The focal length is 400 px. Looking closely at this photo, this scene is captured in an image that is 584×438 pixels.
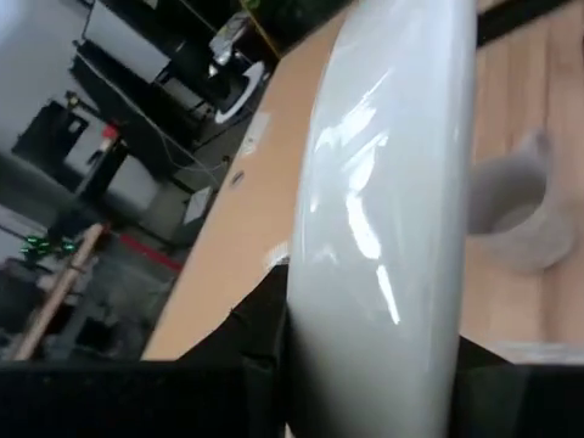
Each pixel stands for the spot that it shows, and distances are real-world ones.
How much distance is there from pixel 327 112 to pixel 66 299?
11.365ft

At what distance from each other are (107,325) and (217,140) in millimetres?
1766

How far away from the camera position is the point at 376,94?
0.072 m

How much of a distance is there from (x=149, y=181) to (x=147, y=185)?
0.122 feet

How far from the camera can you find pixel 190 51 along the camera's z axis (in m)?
2.306

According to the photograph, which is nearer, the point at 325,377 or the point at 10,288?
the point at 325,377

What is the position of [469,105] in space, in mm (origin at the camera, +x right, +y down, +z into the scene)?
(28, -18, 64)

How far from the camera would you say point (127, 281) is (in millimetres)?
3286

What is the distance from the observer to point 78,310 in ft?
9.815

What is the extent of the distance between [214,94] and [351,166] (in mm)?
2571

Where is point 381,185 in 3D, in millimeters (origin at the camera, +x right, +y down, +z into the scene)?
(15, -6, 67)

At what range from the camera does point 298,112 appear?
1285mm

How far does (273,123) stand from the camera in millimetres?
1425

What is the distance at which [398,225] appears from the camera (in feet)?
0.208

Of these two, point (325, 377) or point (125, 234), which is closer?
point (325, 377)

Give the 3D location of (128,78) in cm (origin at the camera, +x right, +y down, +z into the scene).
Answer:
(-146.3, -125.5, 344.7)

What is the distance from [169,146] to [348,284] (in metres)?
3.696

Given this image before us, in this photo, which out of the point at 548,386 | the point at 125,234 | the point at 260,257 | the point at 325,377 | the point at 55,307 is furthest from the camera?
the point at 125,234

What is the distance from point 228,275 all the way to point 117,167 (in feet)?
9.257

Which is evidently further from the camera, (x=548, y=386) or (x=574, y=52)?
(x=574, y=52)

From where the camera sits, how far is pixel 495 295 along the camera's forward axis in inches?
18.04

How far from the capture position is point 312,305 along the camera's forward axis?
72 mm

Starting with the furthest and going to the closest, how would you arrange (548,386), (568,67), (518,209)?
(568,67) > (518,209) > (548,386)
